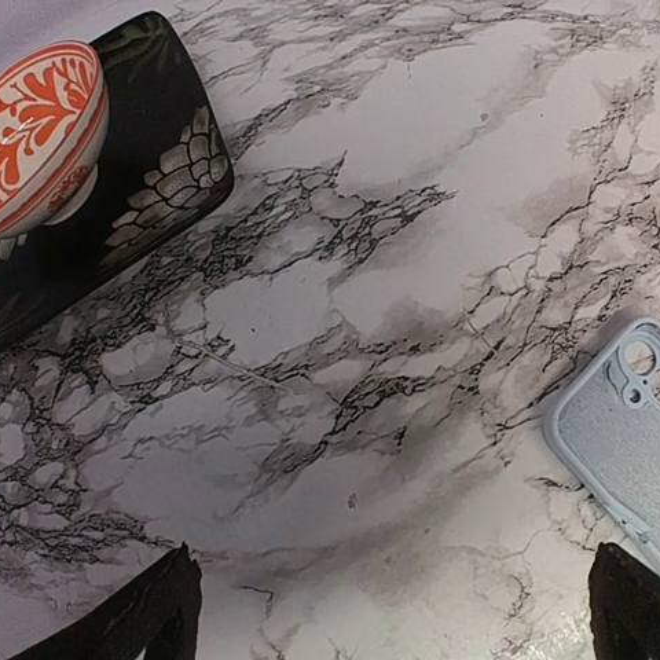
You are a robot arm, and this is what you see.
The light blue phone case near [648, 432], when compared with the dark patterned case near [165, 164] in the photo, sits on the right.
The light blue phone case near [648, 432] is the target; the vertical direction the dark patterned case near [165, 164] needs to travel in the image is down.
